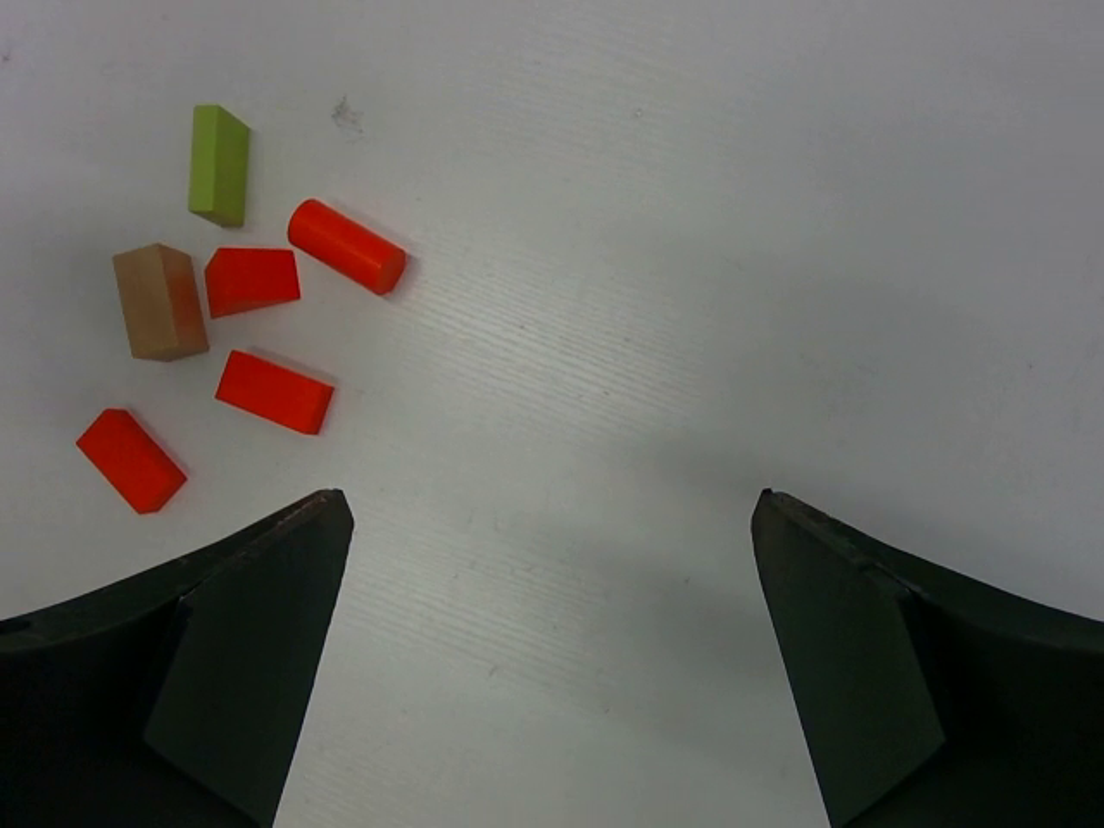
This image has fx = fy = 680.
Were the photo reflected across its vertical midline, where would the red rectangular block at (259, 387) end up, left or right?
right
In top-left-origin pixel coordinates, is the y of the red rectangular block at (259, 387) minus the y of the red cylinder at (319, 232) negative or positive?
positive
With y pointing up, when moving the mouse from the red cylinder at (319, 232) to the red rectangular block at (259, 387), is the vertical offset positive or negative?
negative
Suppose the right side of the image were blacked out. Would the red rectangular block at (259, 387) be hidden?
no
